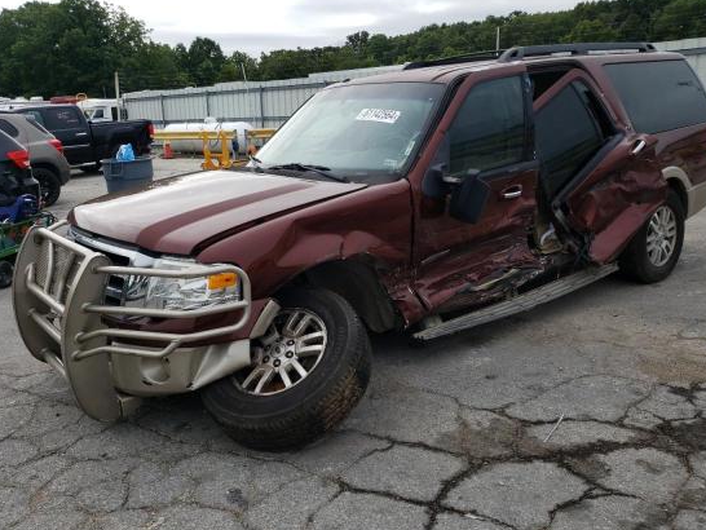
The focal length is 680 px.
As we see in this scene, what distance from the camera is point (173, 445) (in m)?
3.48

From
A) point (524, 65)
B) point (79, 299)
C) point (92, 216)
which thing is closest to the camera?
point (79, 299)

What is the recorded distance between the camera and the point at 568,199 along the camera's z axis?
4.97m

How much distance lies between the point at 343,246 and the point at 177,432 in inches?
51.7

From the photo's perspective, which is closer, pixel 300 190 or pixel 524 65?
pixel 300 190

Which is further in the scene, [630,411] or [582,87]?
[582,87]

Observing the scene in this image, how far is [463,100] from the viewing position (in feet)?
14.0

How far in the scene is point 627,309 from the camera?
206 inches

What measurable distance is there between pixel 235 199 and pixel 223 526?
1.68 meters

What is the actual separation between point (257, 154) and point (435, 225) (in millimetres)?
1542

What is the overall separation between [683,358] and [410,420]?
1.89 meters

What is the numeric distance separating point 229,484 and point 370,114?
249 cm

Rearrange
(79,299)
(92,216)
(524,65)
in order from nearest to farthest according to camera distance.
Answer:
(79,299)
(92,216)
(524,65)

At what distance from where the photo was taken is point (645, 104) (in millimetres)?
5602

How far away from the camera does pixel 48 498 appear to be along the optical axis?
3074 millimetres

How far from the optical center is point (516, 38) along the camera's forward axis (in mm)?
52828

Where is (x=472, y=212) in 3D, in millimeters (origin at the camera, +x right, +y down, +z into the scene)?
(682, -298, 3891)

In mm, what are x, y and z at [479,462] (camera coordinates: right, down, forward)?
(588, 919, 3168)

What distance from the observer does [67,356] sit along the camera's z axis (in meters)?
3.17

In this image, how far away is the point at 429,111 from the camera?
4187 mm

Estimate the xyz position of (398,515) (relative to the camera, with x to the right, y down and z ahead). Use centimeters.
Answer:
(19, 103, 281)

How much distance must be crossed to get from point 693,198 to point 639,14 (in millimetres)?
68719

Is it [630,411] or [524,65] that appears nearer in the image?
[630,411]
